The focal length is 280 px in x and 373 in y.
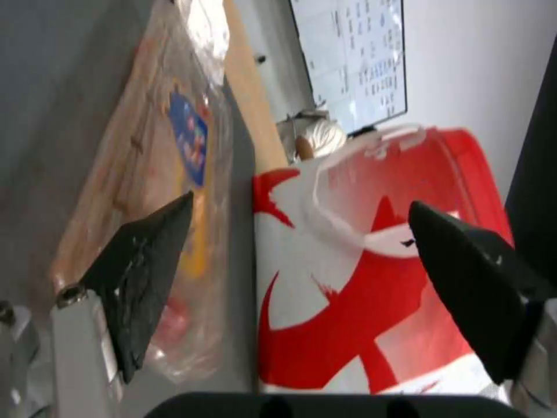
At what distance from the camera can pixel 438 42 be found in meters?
2.55

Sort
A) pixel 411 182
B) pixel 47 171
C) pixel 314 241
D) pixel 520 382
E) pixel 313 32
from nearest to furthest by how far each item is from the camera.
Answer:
1. pixel 520 382
2. pixel 47 171
3. pixel 411 182
4. pixel 314 241
5. pixel 313 32

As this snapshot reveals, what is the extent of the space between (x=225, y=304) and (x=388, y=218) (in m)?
0.18

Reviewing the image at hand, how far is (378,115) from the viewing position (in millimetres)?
3081

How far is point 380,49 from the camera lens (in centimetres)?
268.3

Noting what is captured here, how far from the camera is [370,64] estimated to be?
278.2 centimetres

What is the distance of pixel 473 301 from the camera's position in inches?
3.45

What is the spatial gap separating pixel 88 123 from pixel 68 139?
18mm

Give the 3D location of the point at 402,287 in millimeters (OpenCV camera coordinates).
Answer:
(119, 56, 269)

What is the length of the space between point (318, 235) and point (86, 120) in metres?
0.24

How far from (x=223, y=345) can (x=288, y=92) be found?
3.20m

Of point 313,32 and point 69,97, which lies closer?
point 69,97

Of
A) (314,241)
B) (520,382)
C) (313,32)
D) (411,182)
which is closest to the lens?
(520,382)

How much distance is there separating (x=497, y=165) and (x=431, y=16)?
1815 millimetres

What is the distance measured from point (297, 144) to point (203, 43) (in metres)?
1.77

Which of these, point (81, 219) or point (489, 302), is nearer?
point (489, 302)

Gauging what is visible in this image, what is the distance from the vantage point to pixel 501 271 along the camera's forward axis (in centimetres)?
7.8

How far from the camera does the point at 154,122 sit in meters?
0.22

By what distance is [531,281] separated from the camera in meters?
0.08

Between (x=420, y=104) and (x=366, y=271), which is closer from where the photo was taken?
(x=366, y=271)

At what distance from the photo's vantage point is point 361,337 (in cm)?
28.0

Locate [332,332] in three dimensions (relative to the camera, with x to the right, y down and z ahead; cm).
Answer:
(5.7, 9.6, 29.4)

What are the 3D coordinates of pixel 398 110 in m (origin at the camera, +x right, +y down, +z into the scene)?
(1.297, -0.810, 3.014)
